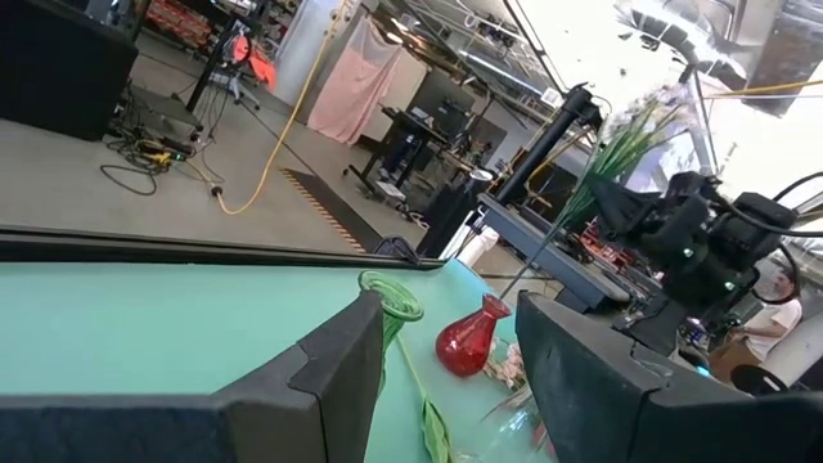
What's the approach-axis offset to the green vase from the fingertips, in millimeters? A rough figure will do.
approximately 146 mm

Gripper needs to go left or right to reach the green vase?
left

